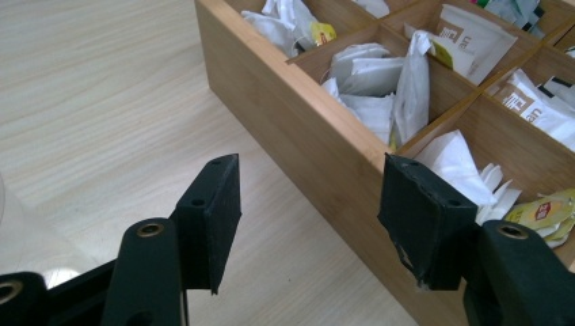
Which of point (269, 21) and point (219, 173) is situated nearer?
point (219, 173)

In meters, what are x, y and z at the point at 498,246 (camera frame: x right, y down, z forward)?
(0.044, 0.017, 0.060)

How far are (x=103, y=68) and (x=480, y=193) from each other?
0.278 metres

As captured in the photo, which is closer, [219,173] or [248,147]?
[219,173]

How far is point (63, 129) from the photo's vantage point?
0.205m

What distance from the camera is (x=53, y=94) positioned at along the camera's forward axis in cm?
22.2

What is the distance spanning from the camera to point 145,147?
20.3 cm

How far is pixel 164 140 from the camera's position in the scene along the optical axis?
0.207 meters

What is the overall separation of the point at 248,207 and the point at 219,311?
61 millimetres

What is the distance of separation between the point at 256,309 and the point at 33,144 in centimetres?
18.5

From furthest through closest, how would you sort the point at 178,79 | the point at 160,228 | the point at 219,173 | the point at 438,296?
the point at 178,79 > the point at 438,296 > the point at 219,173 > the point at 160,228

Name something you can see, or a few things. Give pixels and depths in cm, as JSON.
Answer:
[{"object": "sachets", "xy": [380, 84], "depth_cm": 16.6}]

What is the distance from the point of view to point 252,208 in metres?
0.185

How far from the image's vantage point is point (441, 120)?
13.4 centimetres

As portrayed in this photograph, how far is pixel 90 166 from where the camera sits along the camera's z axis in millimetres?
191

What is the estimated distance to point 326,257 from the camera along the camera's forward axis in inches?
6.77

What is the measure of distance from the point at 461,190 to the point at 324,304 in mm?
90

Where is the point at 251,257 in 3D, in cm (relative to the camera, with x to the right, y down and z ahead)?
(-2.0, 5.4, 16.8)
